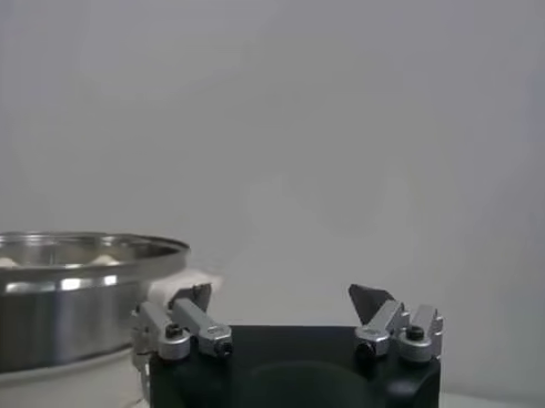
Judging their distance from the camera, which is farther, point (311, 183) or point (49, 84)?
point (49, 84)

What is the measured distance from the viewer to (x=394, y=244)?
0.540m

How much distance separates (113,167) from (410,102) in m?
0.482

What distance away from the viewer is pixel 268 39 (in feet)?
1.800

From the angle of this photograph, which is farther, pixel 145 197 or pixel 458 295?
pixel 145 197

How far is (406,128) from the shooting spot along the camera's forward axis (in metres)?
0.521

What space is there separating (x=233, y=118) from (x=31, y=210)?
421 mm

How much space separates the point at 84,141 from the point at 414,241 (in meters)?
0.563

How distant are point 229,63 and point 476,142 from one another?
0.373m

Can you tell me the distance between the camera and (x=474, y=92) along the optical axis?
0.499 m

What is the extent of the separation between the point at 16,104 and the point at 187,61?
340 millimetres

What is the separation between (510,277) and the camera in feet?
1.681

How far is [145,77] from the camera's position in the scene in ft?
1.954

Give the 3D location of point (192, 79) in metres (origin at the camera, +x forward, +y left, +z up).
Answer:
(0.579, 0.126, 0.197)

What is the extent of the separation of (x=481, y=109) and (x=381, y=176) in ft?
0.513

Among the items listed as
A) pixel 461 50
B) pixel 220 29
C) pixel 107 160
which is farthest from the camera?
pixel 107 160

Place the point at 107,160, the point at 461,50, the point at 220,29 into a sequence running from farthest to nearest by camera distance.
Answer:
the point at 107,160
the point at 220,29
the point at 461,50

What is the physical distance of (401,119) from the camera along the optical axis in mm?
521

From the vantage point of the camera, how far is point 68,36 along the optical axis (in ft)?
2.031

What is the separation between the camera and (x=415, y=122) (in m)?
0.518

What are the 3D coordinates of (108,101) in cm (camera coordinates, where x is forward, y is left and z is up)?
(61.4, 27.7, 17.3)

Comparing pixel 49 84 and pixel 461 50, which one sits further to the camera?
pixel 49 84

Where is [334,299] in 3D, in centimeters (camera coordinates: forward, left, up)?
(56.5, -9.5, -14.7)
